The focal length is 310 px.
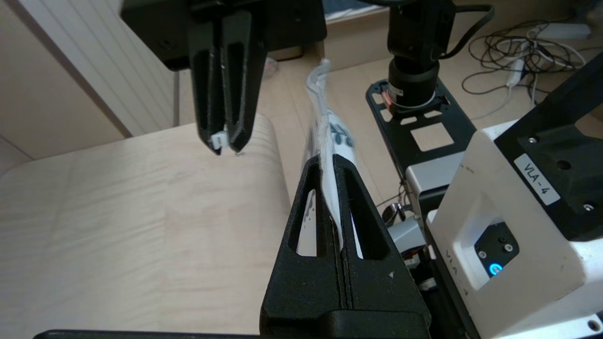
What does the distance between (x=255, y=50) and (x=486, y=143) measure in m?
0.214

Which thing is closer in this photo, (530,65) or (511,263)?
(511,263)

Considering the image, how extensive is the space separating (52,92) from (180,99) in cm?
141.3

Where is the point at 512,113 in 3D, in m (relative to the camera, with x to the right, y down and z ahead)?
(0.917, -0.268, 1.324)

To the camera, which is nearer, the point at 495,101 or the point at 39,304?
the point at 39,304

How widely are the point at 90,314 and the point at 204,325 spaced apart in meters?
0.114

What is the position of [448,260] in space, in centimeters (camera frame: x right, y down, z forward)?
(20.3, 11.8, 42.4)

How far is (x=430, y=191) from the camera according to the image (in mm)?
489

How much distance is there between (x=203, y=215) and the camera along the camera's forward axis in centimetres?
33.1

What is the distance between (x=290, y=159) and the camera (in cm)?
133.7

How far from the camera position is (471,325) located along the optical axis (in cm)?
39.9

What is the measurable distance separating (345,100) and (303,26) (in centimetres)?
138.7

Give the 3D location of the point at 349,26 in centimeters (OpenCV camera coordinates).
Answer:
(22.5, -70.0, 143.8)

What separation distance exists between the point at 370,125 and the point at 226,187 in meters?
1.155

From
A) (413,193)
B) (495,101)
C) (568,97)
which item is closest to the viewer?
(568,97)

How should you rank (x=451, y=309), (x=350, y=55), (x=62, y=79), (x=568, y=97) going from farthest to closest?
(x=350, y=55)
(x=451, y=309)
(x=62, y=79)
(x=568, y=97)

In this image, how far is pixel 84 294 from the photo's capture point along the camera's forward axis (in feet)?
0.969

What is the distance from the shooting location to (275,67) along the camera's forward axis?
1677mm

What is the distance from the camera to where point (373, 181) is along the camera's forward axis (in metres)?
1.227

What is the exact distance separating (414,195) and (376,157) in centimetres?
81.0

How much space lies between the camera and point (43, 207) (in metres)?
0.362

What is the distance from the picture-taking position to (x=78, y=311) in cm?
28.7

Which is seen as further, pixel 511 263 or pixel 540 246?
pixel 511 263
